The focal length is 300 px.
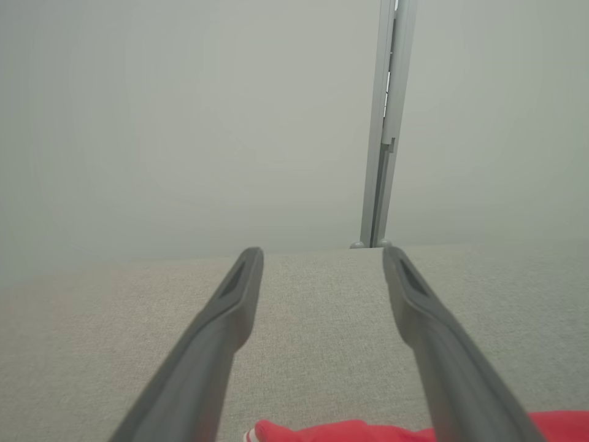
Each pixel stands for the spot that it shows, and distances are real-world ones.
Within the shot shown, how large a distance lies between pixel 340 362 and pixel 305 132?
1.713 feet

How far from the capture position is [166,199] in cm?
69.5

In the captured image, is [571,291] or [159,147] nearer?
[571,291]

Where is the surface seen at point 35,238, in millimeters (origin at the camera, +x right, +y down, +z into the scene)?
(-575, 39, 705)

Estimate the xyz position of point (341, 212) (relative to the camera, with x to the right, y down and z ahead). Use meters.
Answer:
(0.118, -0.020, 0.735)

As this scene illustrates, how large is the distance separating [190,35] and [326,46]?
257mm

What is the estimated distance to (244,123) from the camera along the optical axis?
64.6 cm

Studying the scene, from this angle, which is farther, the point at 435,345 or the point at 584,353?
the point at 584,353

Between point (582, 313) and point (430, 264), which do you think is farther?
point (430, 264)

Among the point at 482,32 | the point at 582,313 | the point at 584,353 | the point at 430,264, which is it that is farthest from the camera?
the point at 482,32

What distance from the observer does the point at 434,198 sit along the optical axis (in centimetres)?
73.9

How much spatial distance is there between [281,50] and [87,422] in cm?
62.5

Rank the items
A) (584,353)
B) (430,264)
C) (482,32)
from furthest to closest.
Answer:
(482,32)
(430,264)
(584,353)

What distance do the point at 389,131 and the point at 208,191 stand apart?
0.433 meters

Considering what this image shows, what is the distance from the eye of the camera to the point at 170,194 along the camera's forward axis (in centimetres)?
69.1

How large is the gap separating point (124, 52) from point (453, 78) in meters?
0.666

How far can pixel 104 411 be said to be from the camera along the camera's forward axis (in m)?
0.214

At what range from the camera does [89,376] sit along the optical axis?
244 millimetres

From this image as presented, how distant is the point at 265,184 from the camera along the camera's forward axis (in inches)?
27.41

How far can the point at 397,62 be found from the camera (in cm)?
62.1

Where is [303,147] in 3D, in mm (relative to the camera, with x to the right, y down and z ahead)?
(22, -163, 671)

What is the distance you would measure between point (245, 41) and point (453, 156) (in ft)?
1.729

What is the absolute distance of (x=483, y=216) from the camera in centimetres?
76.2
